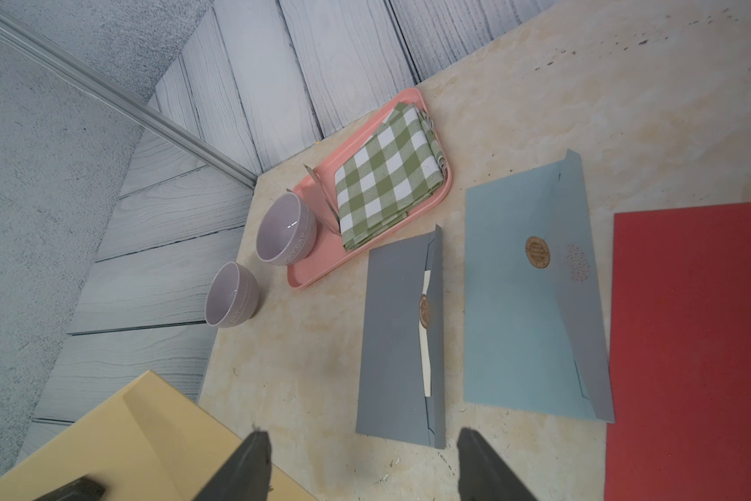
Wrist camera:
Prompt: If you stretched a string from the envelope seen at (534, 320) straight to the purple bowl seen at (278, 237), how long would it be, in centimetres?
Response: 39.5

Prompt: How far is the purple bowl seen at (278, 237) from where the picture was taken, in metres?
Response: 0.506

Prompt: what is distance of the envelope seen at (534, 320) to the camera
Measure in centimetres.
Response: 26.3

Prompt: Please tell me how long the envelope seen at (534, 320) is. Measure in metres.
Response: 0.215

